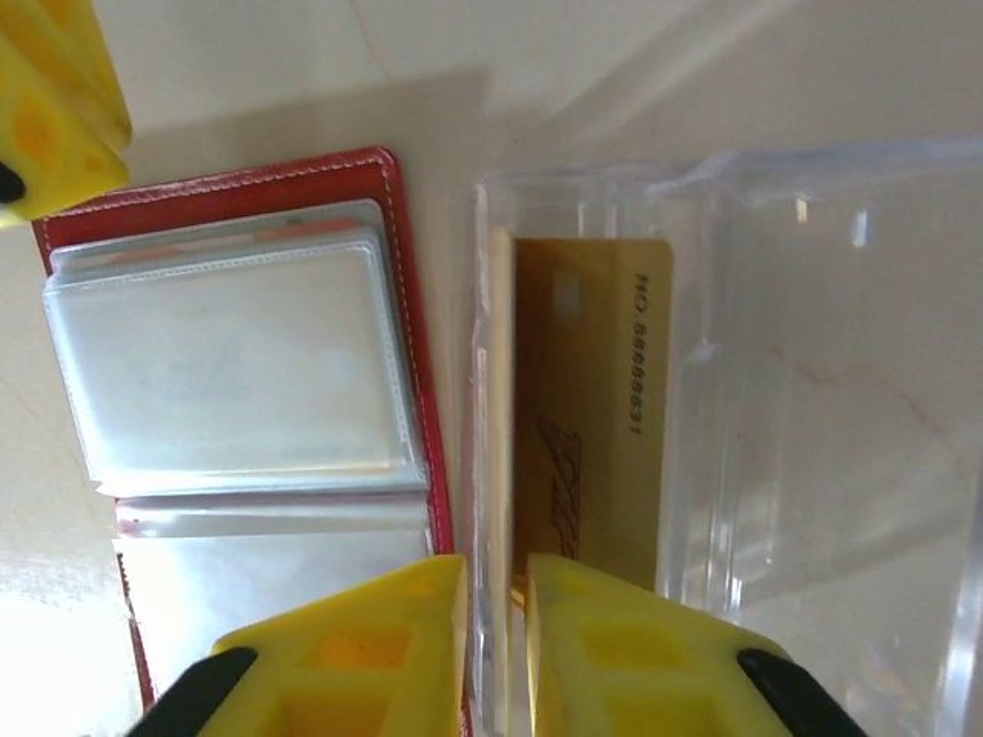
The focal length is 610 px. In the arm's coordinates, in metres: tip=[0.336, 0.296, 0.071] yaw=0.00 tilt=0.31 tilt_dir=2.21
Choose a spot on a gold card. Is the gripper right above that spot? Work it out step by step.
Gold card: pixel (592, 399)
Spot straight below the gripper: (538, 460)
Gap right in the image ≈ 0.013 m
Gap up in the image ≈ 0.026 m
Image right, in the arm's axes = (cos(yaw), sin(yaw)) = (cos(0.00), sin(0.00)) = (1.000, 0.000)
Image up, in the arm's axes = (-sin(yaw), cos(yaw)) = (0.000, 1.000)
Move = gap right × image right + gap up × image up = 0.013 × (1.000, 0.000) + 0.026 × (0.000, 1.000) = (0.013, 0.026) m
New position = tip + move = (0.336, 0.296) + (0.013, 0.026) = (0.349, 0.322) m
Distance to move = √(0.013² + 0.026²) = 0.029 m
Lined up (within 0.02 m)? 0.029 ≥ 0.02, so no
